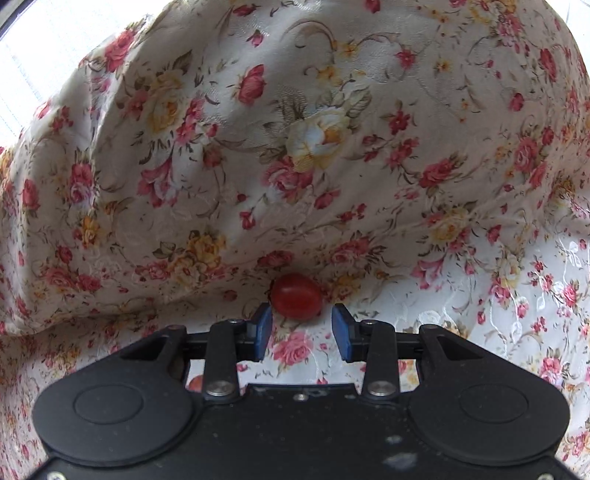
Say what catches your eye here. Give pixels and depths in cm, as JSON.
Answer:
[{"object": "lone red tomato", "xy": [297, 301], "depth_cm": 19.1}]

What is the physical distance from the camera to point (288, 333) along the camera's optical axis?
0.659 feet

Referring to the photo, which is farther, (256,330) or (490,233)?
(490,233)

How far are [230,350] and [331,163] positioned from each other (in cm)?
9.7

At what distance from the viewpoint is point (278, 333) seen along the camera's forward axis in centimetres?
20.2

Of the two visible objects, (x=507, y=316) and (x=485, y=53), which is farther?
(x=507, y=316)

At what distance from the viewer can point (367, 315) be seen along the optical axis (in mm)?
198

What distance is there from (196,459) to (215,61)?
0.465 feet

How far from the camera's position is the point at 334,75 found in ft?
0.353

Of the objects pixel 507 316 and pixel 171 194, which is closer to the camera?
pixel 171 194

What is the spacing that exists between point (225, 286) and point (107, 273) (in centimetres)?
9.6

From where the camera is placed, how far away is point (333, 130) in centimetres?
11.9

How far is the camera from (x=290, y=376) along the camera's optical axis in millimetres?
184

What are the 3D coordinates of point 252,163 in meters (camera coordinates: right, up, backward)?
(-0.025, 0.038, -0.127)

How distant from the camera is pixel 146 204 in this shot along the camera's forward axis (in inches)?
5.29

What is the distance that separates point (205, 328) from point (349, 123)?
19.0 cm

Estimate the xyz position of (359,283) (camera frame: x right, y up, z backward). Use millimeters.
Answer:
(43, -31, -204)

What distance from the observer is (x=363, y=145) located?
128 millimetres
